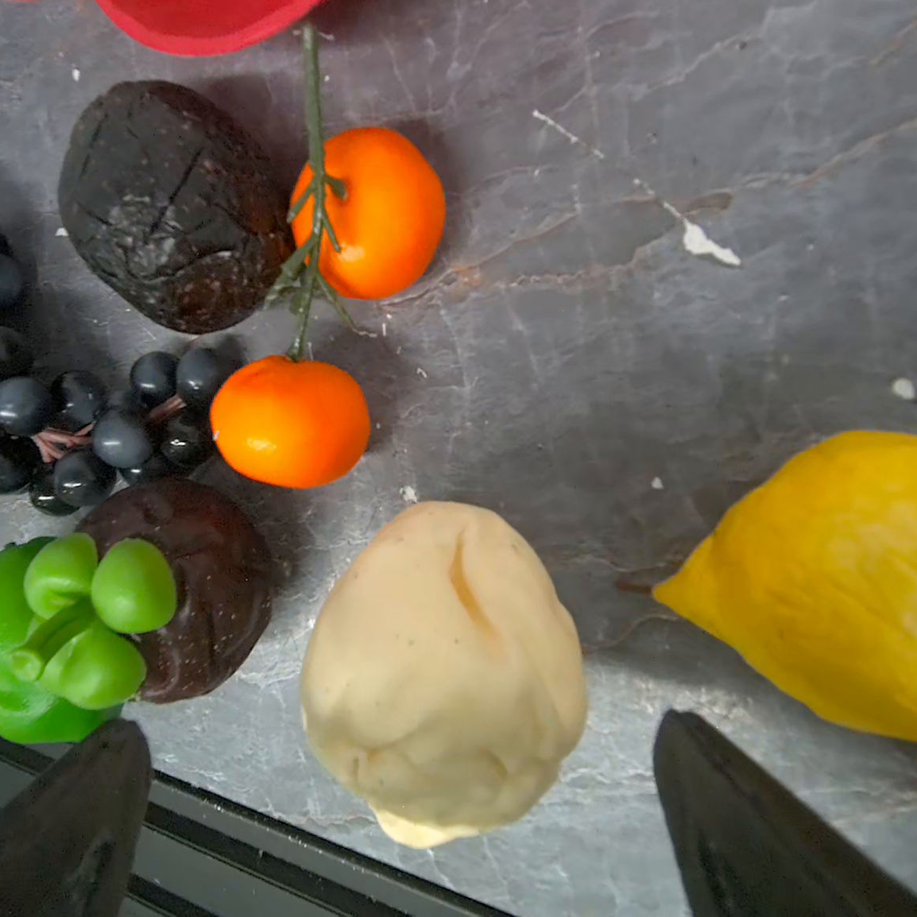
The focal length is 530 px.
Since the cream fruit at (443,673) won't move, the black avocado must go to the right in the image to meet it.
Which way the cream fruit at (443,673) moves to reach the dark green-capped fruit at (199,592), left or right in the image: left.
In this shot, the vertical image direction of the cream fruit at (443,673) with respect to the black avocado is down.
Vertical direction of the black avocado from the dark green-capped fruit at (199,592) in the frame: up
